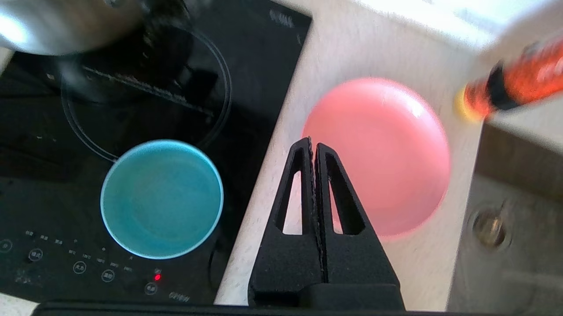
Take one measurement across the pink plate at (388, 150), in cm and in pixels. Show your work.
Real size ~ 20.0 cm
Endpoints: (339, 85), (434, 211)
Size in pixels = sqrt((434 - 339)**2 + (211 - 85)**2) = 158 px
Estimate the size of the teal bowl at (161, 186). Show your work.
Real size ~ 12.3 cm
Endpoints: (161, 140), (161, 259)
Size in pixels = 259 - 140 = 119 px
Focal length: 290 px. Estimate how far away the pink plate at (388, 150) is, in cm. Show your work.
Depth = focal length * real size / size in pixels = 290 * 20.0 / 158 = 36.7 cm
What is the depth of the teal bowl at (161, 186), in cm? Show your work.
Depth = focal length * real size / size in pixels = 290 * 12.3 / 119 = 30.0 cm
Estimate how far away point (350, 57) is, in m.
0.401
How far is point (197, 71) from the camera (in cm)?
36.5
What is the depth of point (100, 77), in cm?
34.4
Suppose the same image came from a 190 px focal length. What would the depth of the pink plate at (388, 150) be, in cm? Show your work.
Depth = focal length * real size / size in pixels = 190 * 20.0 / 158 = 24.1 cm
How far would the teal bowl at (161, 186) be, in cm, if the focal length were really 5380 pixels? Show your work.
Depth = focal length * real size / size in pixels = 5380 * 12.3 / 119 = 556.1 cm
